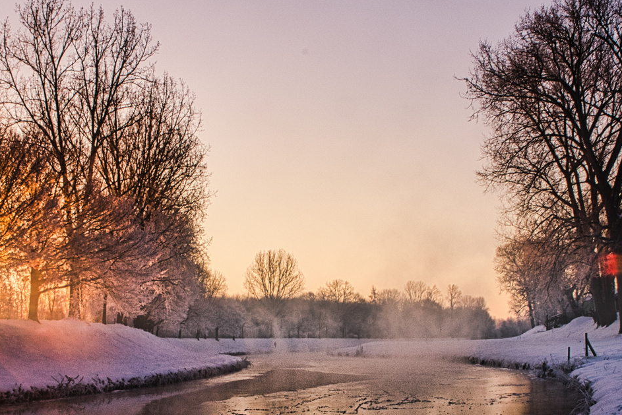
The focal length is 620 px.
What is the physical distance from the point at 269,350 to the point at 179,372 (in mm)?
40933

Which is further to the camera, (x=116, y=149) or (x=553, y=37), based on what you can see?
(x=116, y=149)

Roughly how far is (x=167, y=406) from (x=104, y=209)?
11913 mm

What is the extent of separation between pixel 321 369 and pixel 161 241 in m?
11.2

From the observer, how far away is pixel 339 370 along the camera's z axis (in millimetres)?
32686

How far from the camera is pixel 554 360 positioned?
83.8ft

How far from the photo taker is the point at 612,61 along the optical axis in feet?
90.8

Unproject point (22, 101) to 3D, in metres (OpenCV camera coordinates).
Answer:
(-13.69, -4.99, 29.24)

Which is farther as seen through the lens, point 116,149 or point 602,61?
point 116,149

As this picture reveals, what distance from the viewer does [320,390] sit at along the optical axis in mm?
22030

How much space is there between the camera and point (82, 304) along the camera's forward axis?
3687cm

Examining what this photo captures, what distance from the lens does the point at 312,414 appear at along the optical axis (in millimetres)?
15731

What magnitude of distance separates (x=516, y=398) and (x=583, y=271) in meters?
15.0

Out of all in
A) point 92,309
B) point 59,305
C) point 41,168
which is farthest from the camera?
point 59,305

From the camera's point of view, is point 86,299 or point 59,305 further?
point 59,305

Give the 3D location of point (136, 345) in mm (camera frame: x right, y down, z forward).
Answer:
(-8155, 6426, 28609)

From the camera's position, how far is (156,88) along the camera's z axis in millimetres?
33856

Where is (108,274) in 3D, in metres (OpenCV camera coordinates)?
(-8.93, 2.97, 27.07)

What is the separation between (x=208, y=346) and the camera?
56.8 m

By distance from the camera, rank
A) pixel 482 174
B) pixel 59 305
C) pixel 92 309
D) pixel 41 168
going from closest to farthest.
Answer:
pixel 41 168 → pixel 482 174 → pixel 92 309 → pixel 59 305

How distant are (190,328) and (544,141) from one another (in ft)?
175

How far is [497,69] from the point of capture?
28.3m

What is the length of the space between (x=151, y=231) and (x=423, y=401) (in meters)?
17.7
